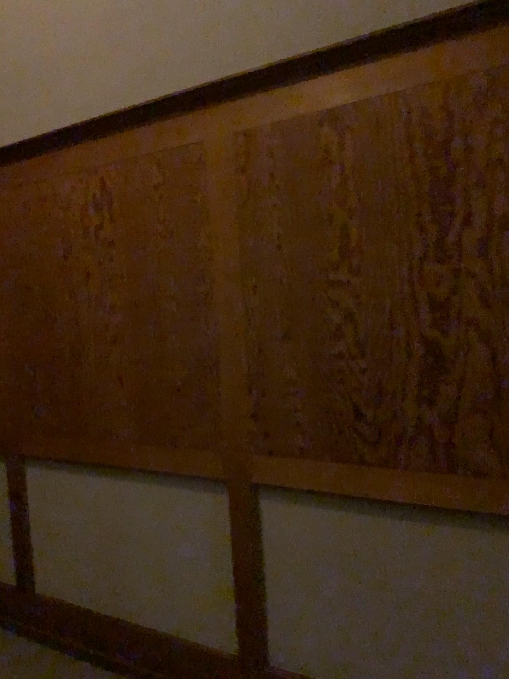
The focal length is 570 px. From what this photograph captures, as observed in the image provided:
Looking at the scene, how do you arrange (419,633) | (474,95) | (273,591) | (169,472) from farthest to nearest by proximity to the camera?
(169,472), (273,591), (419,633), (474,95)

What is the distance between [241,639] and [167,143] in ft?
6.03

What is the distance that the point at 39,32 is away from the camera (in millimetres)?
2451

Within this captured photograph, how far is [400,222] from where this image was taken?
1.66 metres

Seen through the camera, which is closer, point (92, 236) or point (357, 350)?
point (357, 350)

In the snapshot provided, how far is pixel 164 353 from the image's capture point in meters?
2.16

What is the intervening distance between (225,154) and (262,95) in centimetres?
23

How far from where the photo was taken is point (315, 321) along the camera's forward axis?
1.83 m

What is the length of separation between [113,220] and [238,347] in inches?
29.5

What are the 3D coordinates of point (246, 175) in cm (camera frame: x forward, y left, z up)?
(192, 2, 53)

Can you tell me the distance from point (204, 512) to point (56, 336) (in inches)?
39.0

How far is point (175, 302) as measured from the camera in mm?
2113

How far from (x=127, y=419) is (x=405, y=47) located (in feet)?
5.37

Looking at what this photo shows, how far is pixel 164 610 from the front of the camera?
2277 mm

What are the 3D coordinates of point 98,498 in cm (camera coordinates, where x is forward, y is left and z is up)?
(245, 67, -72)

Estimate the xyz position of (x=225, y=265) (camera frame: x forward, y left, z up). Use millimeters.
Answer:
(1988, 98, 233)

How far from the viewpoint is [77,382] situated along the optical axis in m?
2.42

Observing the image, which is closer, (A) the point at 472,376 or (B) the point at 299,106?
(A) the point at 472,376

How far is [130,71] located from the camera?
2.19 meters

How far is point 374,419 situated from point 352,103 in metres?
0.96

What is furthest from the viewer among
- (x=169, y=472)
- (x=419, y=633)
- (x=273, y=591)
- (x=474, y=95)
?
(x=169, y=472)

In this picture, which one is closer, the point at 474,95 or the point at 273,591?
the point at 474,95

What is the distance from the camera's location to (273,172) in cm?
187
